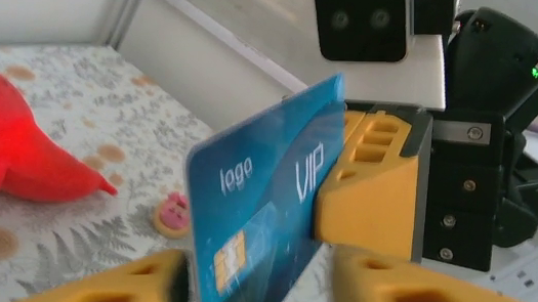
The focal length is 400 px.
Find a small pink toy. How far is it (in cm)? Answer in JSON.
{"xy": [171, 213], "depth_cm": 49.0}
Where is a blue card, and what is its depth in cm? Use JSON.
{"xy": [256, 175], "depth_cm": 8.6}
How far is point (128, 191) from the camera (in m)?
0.530
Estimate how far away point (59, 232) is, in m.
0.422
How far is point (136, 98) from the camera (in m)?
0.749
